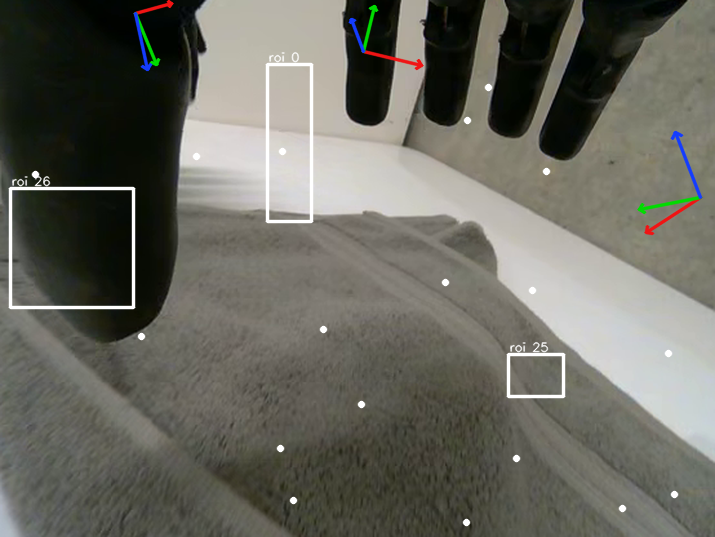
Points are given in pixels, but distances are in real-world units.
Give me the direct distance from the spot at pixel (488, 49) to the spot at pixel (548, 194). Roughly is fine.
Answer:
around 0.25m
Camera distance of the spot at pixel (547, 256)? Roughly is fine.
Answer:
around 0.56m
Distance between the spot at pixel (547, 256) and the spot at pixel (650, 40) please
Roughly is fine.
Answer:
around 0.28m
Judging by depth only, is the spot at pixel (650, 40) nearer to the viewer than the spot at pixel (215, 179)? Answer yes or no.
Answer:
no
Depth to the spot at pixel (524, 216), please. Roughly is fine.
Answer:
around 0.68m
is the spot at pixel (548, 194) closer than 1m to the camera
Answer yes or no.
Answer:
yes
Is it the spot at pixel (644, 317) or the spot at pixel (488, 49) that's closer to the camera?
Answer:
the spot at pixel (644, 317)
